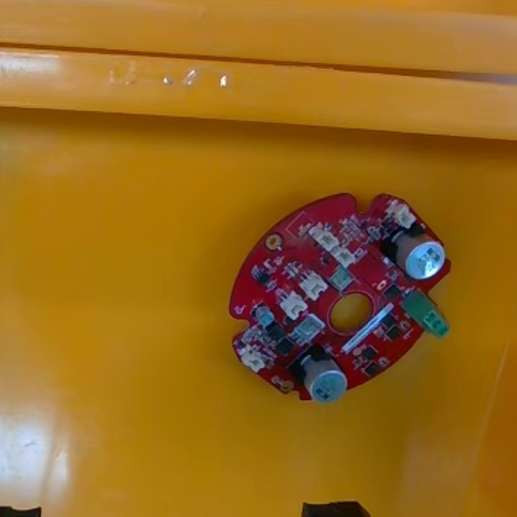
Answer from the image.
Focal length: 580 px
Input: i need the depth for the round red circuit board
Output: Around 22.7 centimetres.
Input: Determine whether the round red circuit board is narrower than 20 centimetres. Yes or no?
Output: Yes.
